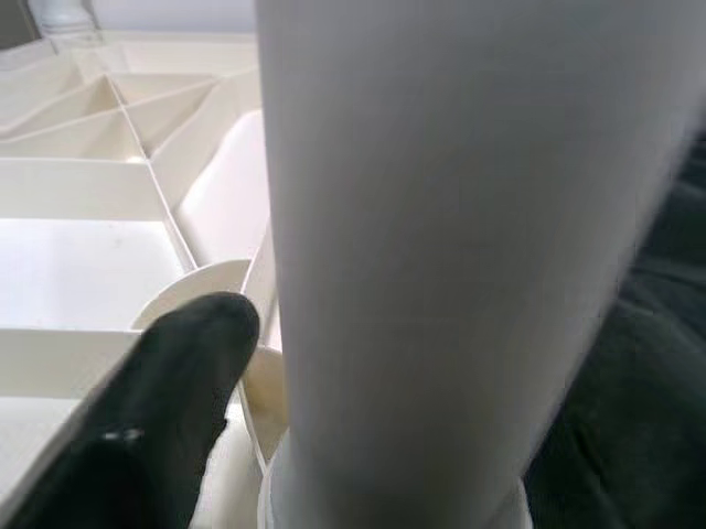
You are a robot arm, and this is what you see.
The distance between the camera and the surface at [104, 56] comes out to 0.443 m.
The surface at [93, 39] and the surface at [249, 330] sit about 0.484 m from each other.
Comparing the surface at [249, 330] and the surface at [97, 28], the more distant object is the surface at [97, 28].
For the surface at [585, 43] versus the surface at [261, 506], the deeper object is the surface at [261, 506].
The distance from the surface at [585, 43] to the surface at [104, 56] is 0.526 m.
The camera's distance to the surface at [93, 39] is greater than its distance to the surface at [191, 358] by 0.374 m.
